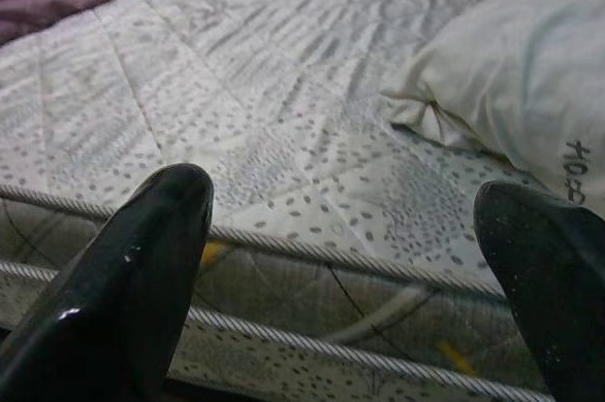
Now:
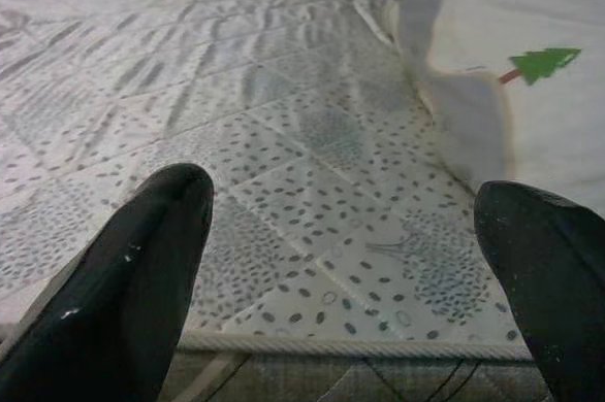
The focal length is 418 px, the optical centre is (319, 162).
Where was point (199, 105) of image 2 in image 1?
[375, 75]
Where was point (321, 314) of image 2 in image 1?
hidden
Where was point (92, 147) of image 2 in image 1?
[288, 105]
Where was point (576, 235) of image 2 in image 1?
on the gripper
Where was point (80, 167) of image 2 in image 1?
[280, 120]
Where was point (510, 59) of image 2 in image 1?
out of view
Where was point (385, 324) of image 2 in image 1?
hidden
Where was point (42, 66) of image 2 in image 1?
[241, 41]
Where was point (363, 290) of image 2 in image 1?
hidden
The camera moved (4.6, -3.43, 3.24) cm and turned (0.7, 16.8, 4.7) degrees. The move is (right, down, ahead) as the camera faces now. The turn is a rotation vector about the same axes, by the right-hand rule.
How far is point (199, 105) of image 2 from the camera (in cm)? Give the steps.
Same point in image 1: (375, 75)
Lens distortion: small
With the camera's turn undone = (375, 75) rotated by (-0.7, -16.8, -4.7) degrees = (244, 81)
Disparity in x = 244 − 199 = 45 px
Pixels from centre = 244 − 319 = -75 px
Depth = (focal length × move right − pixels from centre × move ahead) / disparity = (418 × 4.6 − (-75) × 3.24) / 45 = (1922.8 − (-243)) / 45 = 2165.8 / 45 = 48.1 cm
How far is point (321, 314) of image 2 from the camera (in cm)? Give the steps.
Same point in image 1: hidden, so can't triangulate
Estimated depth ≈ 27.2 cm
